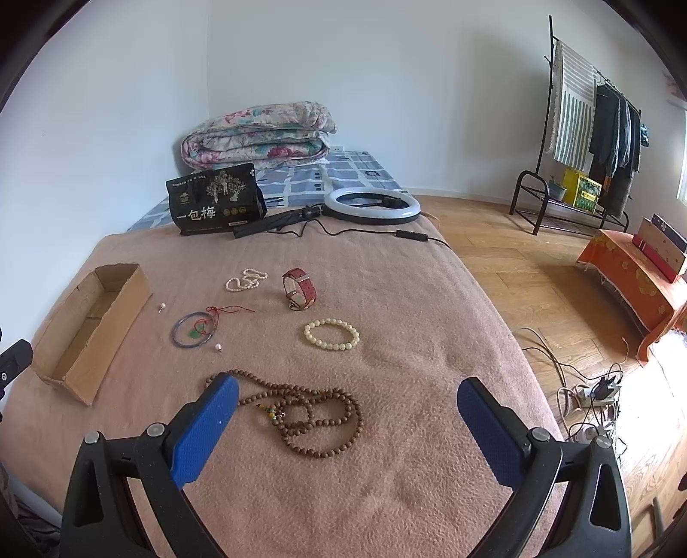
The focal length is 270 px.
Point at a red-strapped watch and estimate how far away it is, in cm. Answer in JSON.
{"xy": [299, 280], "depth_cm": 34.6}
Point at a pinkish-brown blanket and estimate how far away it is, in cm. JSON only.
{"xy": [416, 489], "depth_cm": 19.6}
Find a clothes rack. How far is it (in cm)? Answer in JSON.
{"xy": [542, 196], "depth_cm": 131.8}
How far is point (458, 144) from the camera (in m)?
1.502
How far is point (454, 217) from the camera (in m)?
1.486
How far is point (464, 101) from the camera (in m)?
1.287
